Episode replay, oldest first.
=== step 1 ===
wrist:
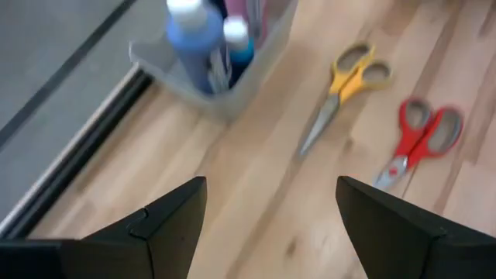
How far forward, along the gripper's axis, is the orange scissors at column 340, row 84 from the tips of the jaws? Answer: ~24.9 centimeters
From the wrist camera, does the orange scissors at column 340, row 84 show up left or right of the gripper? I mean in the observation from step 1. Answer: right
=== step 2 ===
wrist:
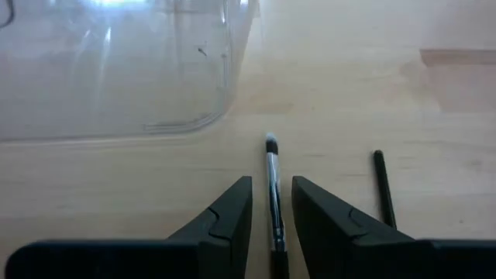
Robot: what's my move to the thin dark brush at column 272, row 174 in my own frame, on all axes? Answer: left 0.1 centimeters, up 0.5 centimeters and forward 0.1 centimeters
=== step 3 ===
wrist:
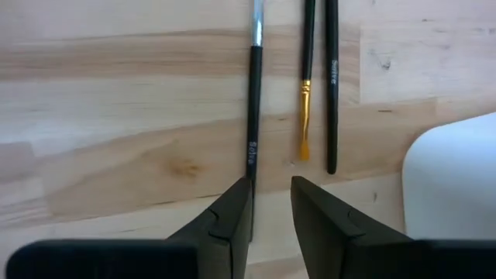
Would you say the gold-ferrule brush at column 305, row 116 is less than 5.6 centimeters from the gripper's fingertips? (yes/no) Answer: yes
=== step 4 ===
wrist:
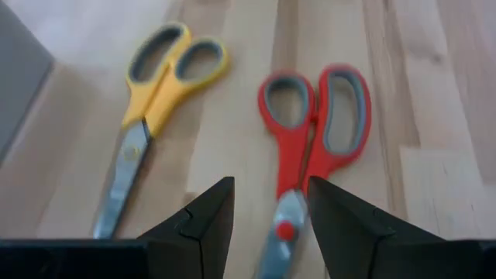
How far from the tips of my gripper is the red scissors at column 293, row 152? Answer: ~4.6 centimeters
